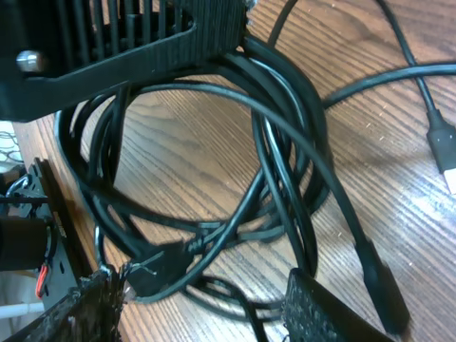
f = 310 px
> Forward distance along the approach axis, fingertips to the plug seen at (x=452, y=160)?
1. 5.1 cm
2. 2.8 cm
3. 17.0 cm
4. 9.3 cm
4
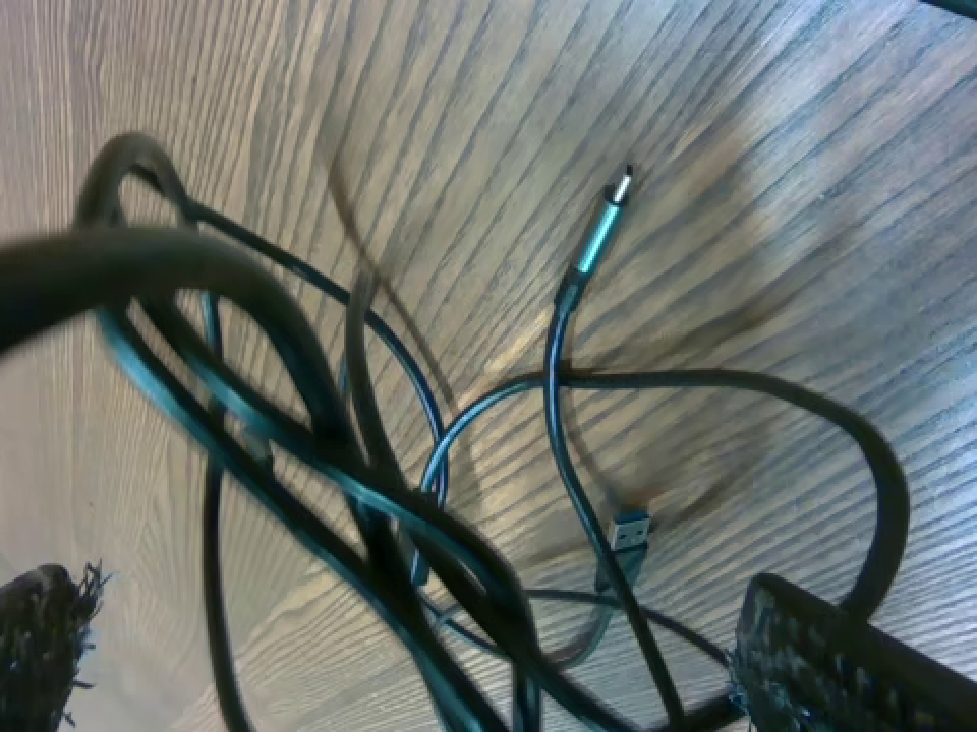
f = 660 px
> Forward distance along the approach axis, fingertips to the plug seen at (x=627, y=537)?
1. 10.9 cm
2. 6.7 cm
1
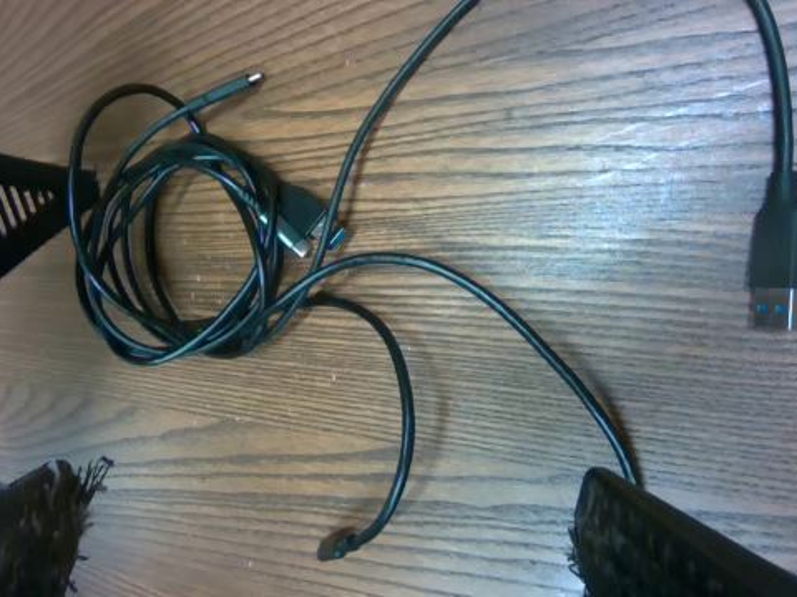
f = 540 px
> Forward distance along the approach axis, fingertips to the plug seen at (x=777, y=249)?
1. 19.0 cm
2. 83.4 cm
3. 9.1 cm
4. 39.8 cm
3
